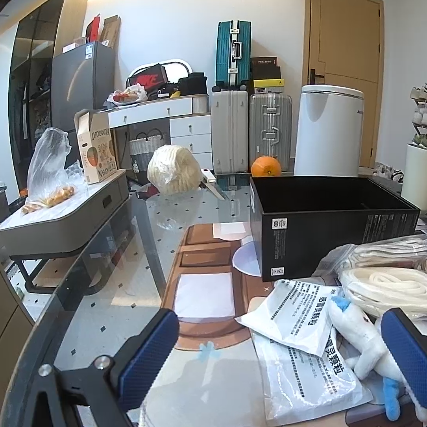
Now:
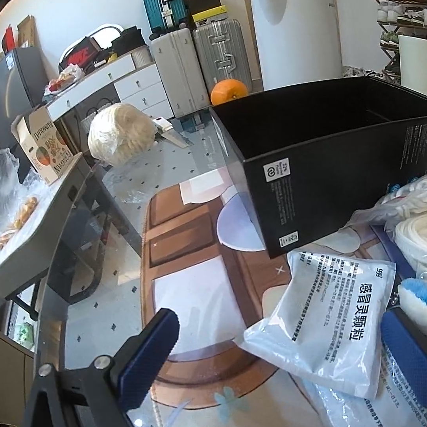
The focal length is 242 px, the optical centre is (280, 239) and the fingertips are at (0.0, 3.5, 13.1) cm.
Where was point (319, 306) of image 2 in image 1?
[290, 306]
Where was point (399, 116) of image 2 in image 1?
[374, 207]
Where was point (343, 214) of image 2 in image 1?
[316, 265]
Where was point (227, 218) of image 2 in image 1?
[241, 253]
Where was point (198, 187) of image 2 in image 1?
[226, 229]
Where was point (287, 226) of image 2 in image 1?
[278, 261]
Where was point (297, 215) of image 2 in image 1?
[285, 255]
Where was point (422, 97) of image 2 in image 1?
[397, 198]
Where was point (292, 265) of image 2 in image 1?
[275, 284]
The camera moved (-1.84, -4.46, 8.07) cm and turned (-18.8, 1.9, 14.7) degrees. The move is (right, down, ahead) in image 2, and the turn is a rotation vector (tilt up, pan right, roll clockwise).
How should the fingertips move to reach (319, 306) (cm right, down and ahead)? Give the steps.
Match in image 1: (290, 306)
Lens distortion: small
Without the rotation = (290, 306) rotated by (18.8, -1.9, -14.7) degrees = (288, 222)
Parallax in y = 222 - 306 = -84 px
Pixels from centre = 222 - 239 = -17 px
Depth = (focal length × move down - pixels from centre × move ahead) / parallax = (242 × (-4.46) - (-17) × 8.07) / (-84) = (-1079.32 - (-137.19)) / (-84) = -942.13 / (-84) = 11.2 cm
Right of the camera = (x - centre x) × depth / focal length = (319 - 280) × 11.2 / 242 = 1.8 cm
Down from the camera = (y - centre y) × depth / focal length = (306 - 239) × 11.2 / 242 = 3.1 cm
Offset = (right, down, depth) - fingertips = (1.8, 3.1, 11.2) - (0.0, 3.5, 13.1) = (1.8, -0.4, -1.9) cm
Would the fingertips close on that exact spot? yes
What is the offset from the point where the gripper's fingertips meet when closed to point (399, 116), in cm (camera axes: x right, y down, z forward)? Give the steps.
Match in image 1: (374, 207)
Lens distortion: too large to triangulate
Depth by eye ≈ 19.7 cm
Right of the camera ≈ 11.8 cm
Down from the camera ≈ -12.3 cm
Offset = (right, down, depth) - fingertips = (11.8, -12.3, 19.7) - (0.0, 3.5, 13.1) = (11.8, -15.8, 6.6) cm
Would the fingertips close on that exact spot? no
